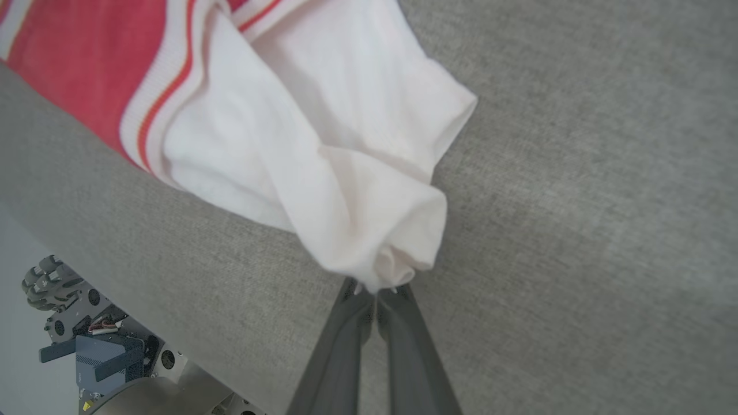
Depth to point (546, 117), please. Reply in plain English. Point (546, 117) lies at roughly 8.6 cm from the camera.
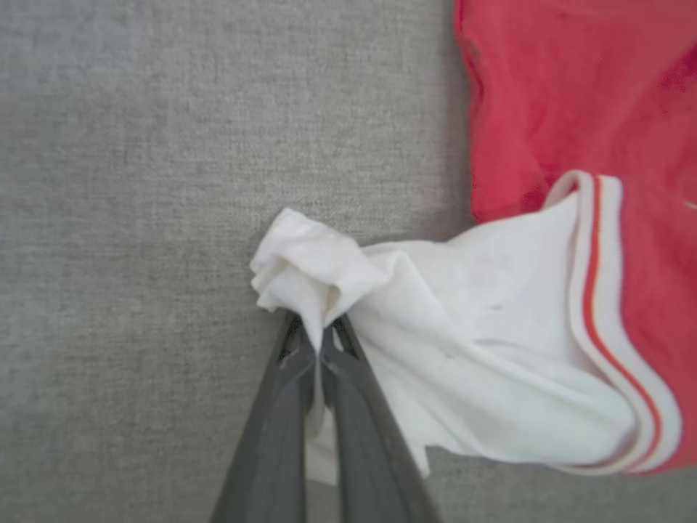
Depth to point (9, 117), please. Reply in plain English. Point (9, 117) lies at roughly 8.4 cm from the camera.
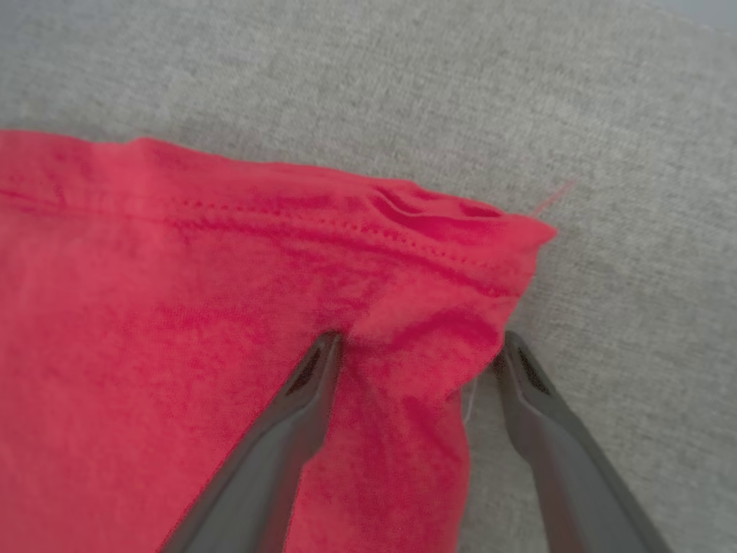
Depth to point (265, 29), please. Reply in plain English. Point (265, 29) lies at roughly 12.6 cm from the camera.
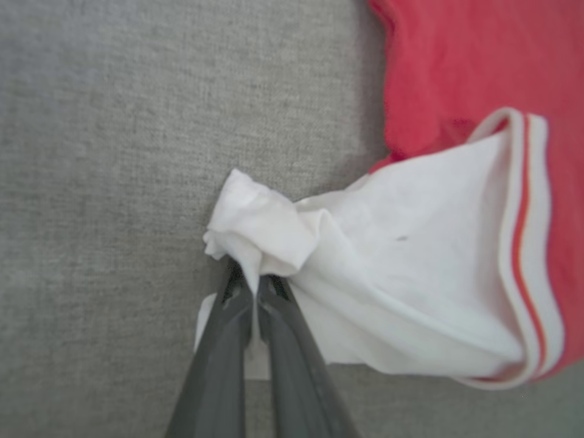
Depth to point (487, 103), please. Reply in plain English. Point (487, 103) lies at roughly 12.8 cm from the camera.
